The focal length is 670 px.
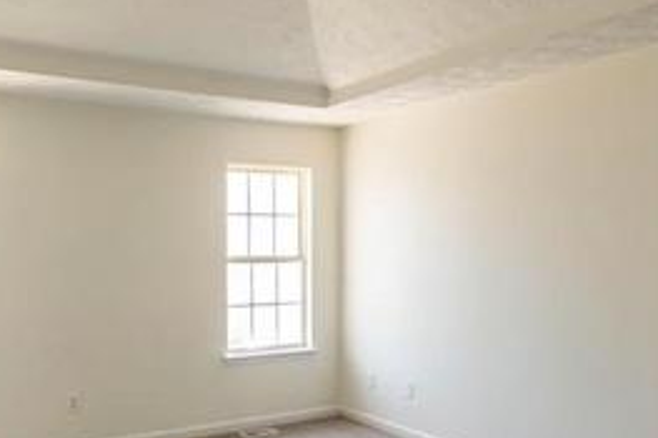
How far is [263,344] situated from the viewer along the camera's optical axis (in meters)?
5.44

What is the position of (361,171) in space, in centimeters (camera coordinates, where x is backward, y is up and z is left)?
(-569, 37, -21)

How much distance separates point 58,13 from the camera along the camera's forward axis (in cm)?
361

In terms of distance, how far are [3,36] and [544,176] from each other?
10.8 feet

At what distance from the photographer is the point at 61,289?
4301mm

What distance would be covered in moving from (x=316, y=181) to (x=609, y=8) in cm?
276

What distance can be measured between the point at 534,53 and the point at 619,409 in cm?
199

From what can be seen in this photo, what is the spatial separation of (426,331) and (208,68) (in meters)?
2.43

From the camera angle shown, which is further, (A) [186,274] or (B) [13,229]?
(A) [186,274]

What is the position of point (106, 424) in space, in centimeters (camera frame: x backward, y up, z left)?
(-445, -146, 159)

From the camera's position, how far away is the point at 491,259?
4.65 meters

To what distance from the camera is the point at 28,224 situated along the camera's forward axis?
4188 millimetres

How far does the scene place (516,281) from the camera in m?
4.50

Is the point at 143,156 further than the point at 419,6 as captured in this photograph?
Yes

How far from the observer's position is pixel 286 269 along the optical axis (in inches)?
222

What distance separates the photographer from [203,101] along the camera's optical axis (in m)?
4.61

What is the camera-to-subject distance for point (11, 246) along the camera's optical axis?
4.11 metres

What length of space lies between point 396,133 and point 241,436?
2.60 metres

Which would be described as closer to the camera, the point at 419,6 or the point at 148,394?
the point at 419,6

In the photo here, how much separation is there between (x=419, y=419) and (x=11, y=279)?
122 inches

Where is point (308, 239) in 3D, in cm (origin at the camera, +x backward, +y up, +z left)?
(-569, -18, 21)
